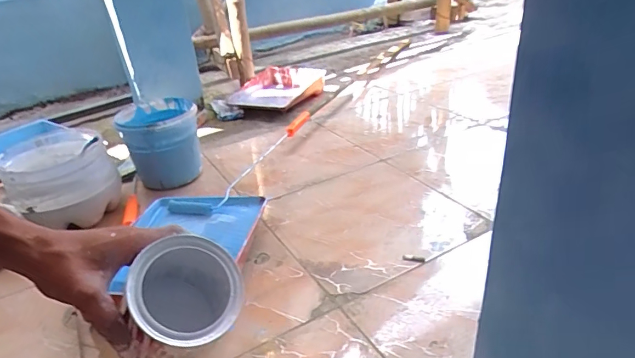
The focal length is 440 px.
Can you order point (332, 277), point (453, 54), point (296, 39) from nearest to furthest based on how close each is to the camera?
point (332, 277) < point (453, 54) < point (296, 39)

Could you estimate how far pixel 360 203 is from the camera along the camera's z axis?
105.4 centimetres

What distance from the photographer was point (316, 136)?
55.58 inches

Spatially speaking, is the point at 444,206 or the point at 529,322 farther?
the point at 444,206

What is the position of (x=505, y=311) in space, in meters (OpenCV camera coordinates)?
(0.183, 0.129, 0.427)

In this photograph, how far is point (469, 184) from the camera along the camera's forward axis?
1.506 meters

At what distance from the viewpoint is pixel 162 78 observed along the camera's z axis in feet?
5.289

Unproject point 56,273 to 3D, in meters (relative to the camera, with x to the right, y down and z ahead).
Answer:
(-0.232, 0.084, 0.389)

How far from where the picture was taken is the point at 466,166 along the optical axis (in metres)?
1.476

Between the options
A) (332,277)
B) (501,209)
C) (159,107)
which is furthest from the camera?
(159,107)

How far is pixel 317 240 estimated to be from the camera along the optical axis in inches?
37.26

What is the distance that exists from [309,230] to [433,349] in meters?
0.396

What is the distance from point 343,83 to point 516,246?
163.7cm

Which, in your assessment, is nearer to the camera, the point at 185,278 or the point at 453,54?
the point at 185,278

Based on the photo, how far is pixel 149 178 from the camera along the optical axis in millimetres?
1185

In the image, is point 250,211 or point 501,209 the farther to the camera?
point 250,211

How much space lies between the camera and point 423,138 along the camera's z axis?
141.9cm

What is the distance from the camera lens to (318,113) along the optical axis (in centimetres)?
167.0

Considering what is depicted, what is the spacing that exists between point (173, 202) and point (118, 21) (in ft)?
2.760

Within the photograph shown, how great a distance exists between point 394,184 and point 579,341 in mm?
740

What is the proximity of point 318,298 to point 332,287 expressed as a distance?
1.38 inches

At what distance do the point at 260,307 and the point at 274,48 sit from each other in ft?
7.271

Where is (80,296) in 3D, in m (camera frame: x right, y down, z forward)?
(-0.208, 0.103, 0.383)
